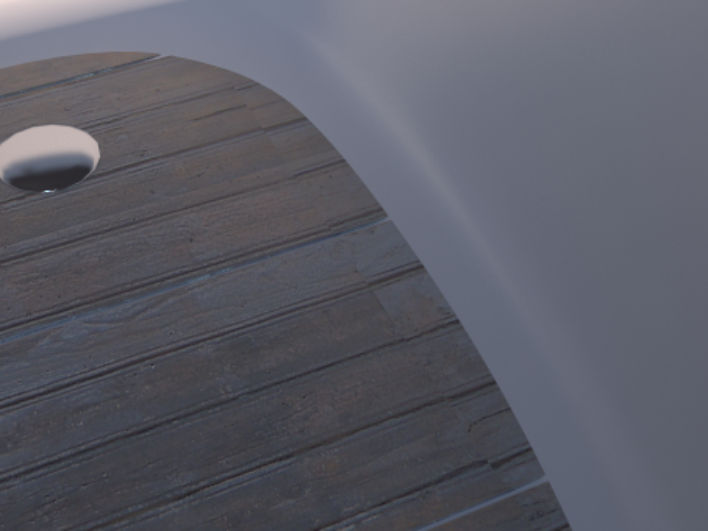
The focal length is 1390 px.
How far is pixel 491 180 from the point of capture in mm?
1505

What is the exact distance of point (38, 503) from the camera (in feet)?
4.26

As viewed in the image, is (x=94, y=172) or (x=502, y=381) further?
(x=94, y=172)

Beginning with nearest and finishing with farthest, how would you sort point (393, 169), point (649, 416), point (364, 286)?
point (649, 416)
point (364, 286)
point (393, 169)

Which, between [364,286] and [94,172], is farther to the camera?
[94,172]

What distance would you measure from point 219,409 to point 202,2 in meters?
0.64

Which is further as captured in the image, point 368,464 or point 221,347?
point 221,347

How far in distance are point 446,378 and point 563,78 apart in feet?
1.07

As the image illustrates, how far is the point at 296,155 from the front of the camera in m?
1.66

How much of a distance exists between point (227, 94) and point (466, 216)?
0.38 meters

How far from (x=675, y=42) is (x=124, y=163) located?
690mm

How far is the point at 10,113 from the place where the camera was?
1700mm

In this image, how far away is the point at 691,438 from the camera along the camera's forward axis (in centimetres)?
122

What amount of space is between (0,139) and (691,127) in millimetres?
841

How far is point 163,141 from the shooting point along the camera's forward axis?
1.67 metres

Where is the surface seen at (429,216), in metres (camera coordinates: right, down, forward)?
(0.08, -0.06, 1.56)

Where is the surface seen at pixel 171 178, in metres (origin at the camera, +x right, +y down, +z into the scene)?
(-0.21, -0.10, 1.62)

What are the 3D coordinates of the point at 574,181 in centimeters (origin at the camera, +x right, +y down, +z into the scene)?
(22, -8, 139)

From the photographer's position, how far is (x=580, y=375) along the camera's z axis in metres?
1.36

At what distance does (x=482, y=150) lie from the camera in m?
1.52

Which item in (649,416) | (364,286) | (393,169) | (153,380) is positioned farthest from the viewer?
(393,169)

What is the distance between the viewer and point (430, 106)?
1.59 meters

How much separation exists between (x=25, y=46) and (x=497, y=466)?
85 centimetres
